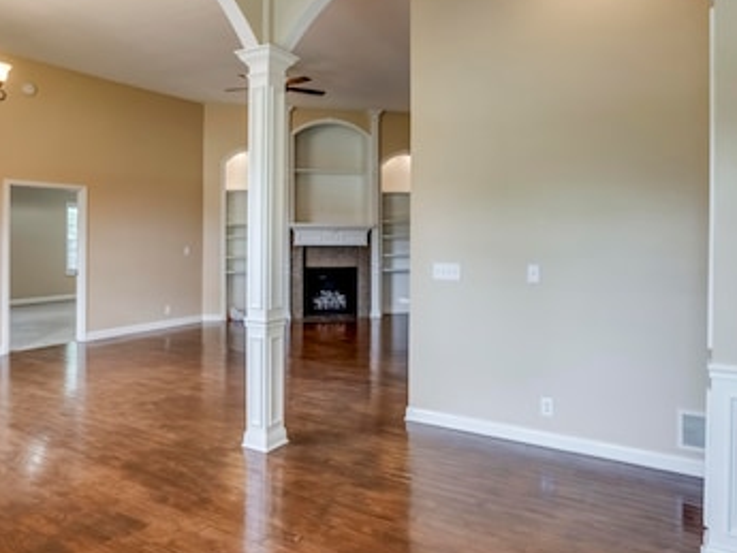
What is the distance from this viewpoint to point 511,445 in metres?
3.99

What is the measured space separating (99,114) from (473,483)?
6.68 metres

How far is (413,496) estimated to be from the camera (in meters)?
3.24

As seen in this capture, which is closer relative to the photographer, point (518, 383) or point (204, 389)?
point (518, 383)

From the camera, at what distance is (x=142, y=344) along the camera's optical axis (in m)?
7.23

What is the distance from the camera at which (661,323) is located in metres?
3.53

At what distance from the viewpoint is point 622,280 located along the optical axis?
11.9 feet

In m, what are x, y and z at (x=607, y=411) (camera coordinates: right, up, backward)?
(1.54, -0.85, -3.74)

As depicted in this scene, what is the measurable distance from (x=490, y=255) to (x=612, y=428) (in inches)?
53.2

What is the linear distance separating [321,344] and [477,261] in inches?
146

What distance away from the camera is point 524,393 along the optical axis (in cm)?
399

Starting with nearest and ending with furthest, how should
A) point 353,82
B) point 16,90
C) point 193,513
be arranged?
point 193,513 → point 16,90 → point 353,82

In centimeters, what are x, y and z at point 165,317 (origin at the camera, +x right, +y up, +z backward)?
(-309, -58, -846)

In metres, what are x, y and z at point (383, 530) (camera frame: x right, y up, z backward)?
(0.07, -1.23, -2.88)

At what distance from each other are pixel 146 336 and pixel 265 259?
4891mm

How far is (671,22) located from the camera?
330 cm

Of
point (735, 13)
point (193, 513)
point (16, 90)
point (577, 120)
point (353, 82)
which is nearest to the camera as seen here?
point (735, 13)

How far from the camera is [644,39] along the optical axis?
3391 mm

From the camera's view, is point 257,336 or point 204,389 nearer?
point 257,336

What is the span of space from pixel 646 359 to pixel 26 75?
7.16m

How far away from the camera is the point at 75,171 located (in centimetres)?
704

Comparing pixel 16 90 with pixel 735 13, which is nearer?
pixel 735 13

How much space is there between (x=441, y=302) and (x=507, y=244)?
2.19 ft
